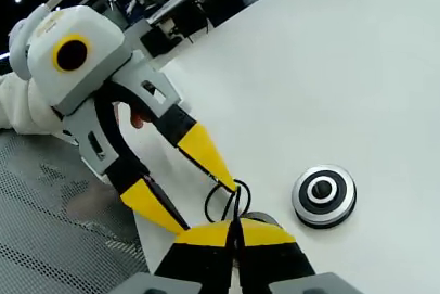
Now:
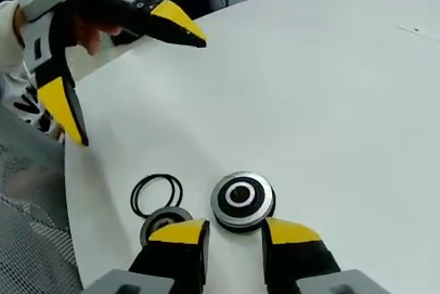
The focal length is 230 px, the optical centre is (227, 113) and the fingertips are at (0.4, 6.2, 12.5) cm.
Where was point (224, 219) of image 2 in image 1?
[308, 217]
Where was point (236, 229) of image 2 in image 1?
[320, 225]
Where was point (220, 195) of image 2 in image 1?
[301, 193]
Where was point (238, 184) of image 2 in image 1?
[319, 179]
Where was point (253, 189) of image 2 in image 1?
[334, 182]
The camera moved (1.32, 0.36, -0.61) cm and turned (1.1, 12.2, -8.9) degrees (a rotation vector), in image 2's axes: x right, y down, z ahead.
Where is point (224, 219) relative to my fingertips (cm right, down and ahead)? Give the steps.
In image 1: (308, 217)
Lens distortion: too large to triangulate
Depth by eye ≈ 13.2 cm
Right of the camera ≈ -0.1 cm
Down from the camera ≈ 6.6 cm
From the fingertips = (right, down, depth) - fingertips = (-0.1, 6.6, 13.2) - (0.4, 6.2, 12.5) = (-0.5, 0.4, 0.7) cm
Is that point where the fingertips would close? maybe
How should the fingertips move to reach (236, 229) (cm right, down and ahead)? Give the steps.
In image 1: (320, 225)
Lens distortion: too large to triangulate
Depth by eye ≈ 13.3 cm
Right of the camera ≈ 0.6 cm
Down from the camera ≈ 7.4 cm
From the fingertips = (right, down, depth) - fingertips = (0.6, 7.4, 13.3) - (0.4, 6.2, 12.5) = (0.2, 1.2, 0.8) cm
Is that point where the fingertips would close? maybe
